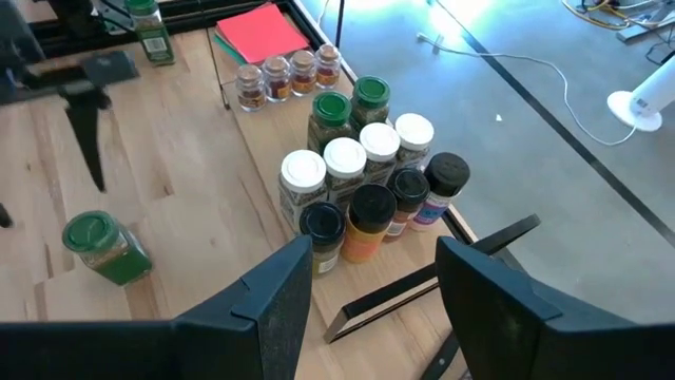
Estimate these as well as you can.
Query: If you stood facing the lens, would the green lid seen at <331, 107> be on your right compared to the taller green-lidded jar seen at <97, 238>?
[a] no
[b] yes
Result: a
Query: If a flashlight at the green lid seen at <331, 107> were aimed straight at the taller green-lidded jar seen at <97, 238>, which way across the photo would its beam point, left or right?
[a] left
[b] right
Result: a
